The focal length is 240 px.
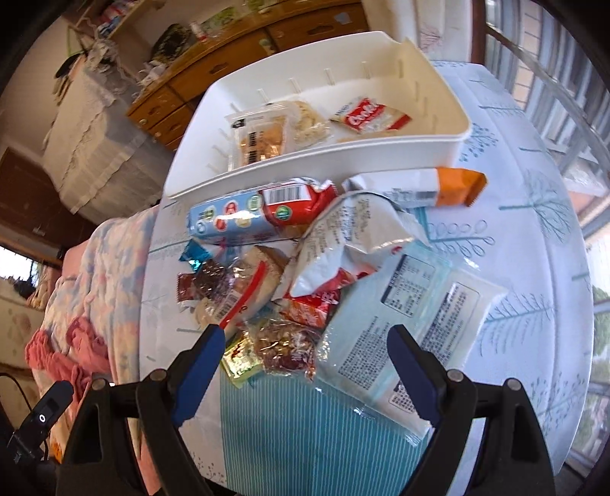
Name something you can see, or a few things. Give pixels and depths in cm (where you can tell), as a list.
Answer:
- white bin (381, 151): 14.7 cm
- clear cracker pack (259, 139)
- orange-ended white wrapper (426, 187): 16.4 cm
- clear nut bar (284, 347)

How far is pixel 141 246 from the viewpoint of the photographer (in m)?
0.534

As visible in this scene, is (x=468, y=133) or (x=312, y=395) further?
(x=312, y=395)

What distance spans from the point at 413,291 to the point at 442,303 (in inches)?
1.06

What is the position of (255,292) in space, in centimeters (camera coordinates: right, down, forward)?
(-5.1, 3.0, 23.1)

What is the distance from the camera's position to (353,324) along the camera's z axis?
187 mm

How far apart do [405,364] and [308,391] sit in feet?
0.494

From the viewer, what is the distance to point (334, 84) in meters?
0.282

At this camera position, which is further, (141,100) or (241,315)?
(141,100)

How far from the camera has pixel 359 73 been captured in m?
0.263

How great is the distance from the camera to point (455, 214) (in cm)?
18.9

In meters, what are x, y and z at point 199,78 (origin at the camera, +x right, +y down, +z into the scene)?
(-0.432, -0.750, 0.652)

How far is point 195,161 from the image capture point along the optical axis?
26.3cm

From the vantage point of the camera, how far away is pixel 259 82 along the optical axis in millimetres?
289

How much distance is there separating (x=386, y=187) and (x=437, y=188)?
0.143ft

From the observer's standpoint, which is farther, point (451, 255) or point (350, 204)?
point (451, 255)

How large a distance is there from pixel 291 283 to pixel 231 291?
9.7 centimetres

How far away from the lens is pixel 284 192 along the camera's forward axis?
7.51 inches
